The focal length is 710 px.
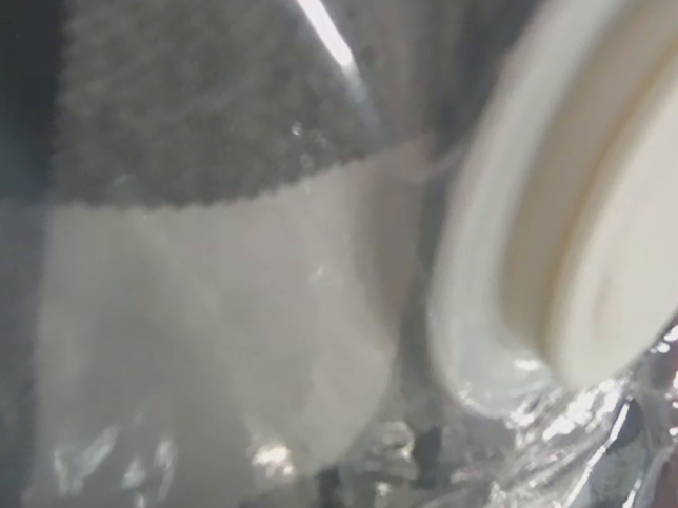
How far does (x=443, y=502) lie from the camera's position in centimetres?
12.0

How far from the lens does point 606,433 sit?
5.93 inches

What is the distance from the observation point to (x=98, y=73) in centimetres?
5.2

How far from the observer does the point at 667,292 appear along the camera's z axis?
10.6cm

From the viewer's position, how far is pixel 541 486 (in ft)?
0.456
